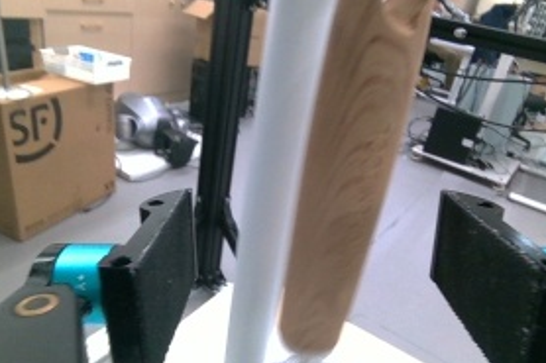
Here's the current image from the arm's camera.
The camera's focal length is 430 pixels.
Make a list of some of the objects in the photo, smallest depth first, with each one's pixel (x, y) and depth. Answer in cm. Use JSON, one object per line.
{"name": "white plastic basket", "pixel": [93, 65], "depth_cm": 161.1}
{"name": "wooden drawer cabinet", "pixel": [107, 32], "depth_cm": 254.5}

